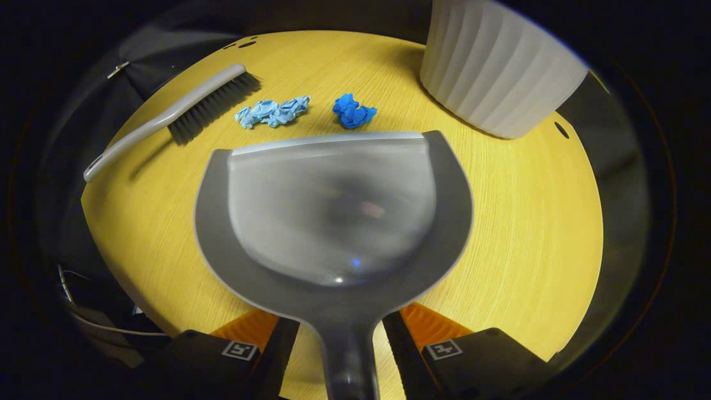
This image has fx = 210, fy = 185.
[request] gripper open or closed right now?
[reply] It's partly open, with the dustpan handle between its fingers.
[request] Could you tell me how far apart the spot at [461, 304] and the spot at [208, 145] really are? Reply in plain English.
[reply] Looks like 32.3 cm.
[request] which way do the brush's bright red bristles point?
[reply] The brush's bristles are dark, not red, and they point toward the lower right.
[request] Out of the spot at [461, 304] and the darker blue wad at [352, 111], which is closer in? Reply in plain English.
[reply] The spot at [461, 304] is in front.
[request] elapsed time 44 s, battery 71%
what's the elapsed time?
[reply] 44 s
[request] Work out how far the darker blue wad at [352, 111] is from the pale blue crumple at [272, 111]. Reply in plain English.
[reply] Roughly 8.9 cm.
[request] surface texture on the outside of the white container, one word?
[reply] Ribbed
